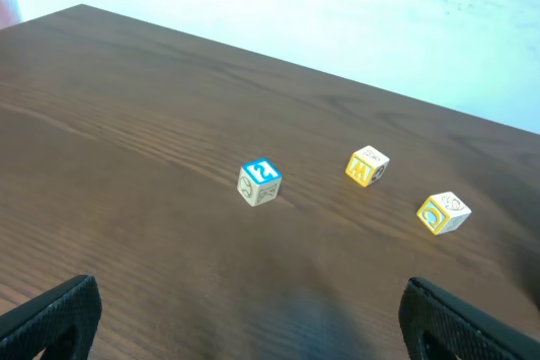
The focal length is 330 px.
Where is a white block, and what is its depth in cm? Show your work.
Pixel: (444, 212)
Edges: (428, 198), (457, 227)
Size in pixels = √((457 − 428)² + (227 − 198)²) = 41 px
Actual size ≈ 4.1 cm
Depth = focal length × actual size / size in pixels = 330 × 4.1 / 41 = 33.0 cm
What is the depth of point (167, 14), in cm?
63.0
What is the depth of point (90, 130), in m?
0.362
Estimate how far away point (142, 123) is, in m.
0.386
